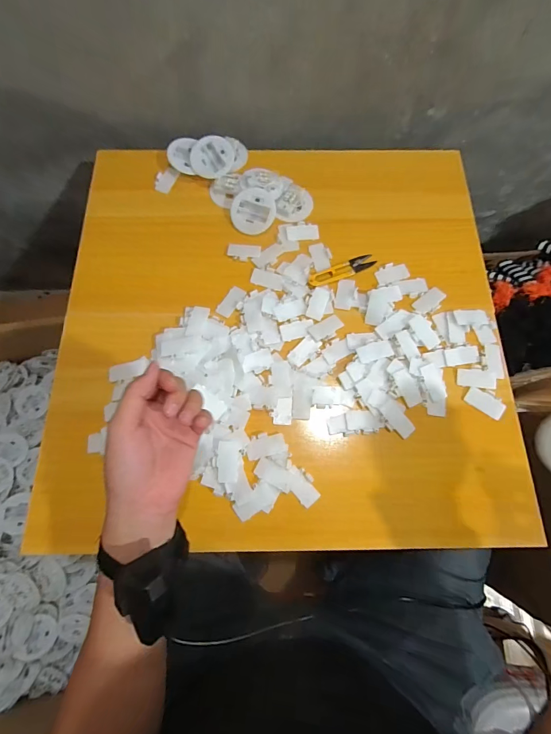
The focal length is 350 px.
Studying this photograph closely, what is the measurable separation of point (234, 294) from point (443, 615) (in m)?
0.48

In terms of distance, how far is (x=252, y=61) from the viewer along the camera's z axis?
1.659 ft

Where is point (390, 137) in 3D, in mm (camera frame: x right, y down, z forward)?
(204, -408, 618)

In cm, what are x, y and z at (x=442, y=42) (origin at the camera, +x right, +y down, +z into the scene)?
(22.9, -44.4, 47.5)

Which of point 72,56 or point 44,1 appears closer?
point 44,1

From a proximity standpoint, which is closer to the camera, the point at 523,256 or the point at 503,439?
the point at 503,439

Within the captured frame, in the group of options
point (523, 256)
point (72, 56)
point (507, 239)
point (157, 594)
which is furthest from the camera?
point (507, 239)

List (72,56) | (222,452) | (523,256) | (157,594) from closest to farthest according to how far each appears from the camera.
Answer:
1. (157,594)
2. (222,452)
3. (72,56)
4. (523,256)

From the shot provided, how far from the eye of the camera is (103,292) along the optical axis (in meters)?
0.48

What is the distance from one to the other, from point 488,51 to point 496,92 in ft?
0.24

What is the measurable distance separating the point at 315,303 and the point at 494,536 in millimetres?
354

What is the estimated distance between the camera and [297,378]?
17.87 inches

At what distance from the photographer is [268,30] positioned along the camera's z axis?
1.551ft

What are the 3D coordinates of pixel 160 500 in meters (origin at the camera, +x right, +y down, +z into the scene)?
(-0.094, 0.109, 0.283)

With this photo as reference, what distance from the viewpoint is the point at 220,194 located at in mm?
542

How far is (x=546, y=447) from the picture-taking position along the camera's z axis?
33.5cm

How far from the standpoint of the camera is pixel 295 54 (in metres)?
0.50

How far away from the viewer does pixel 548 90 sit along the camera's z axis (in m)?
0.55

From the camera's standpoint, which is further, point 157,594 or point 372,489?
point 372,489

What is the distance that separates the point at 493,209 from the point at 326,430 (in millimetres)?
703

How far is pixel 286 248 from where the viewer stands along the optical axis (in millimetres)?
514

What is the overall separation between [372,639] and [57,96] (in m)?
0.91

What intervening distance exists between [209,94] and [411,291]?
0.45m
